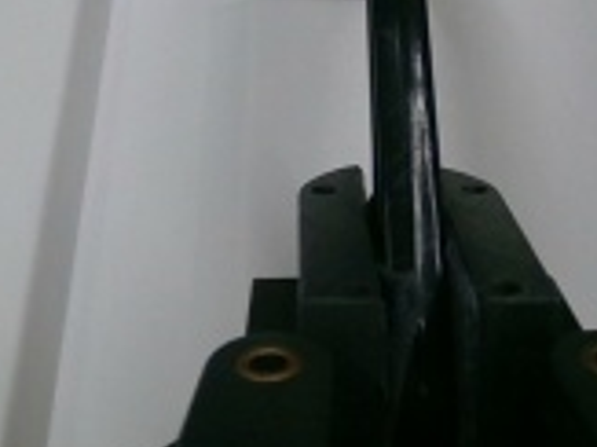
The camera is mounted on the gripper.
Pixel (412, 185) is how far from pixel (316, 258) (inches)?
0.6 inches

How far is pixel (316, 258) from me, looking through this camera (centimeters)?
8.4 centimeters

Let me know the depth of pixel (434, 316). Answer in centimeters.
8.5 centimeters

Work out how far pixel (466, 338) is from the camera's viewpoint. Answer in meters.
0.078 meters

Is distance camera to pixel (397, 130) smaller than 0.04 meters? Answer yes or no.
no

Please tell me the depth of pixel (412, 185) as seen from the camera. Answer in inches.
3.5 inches

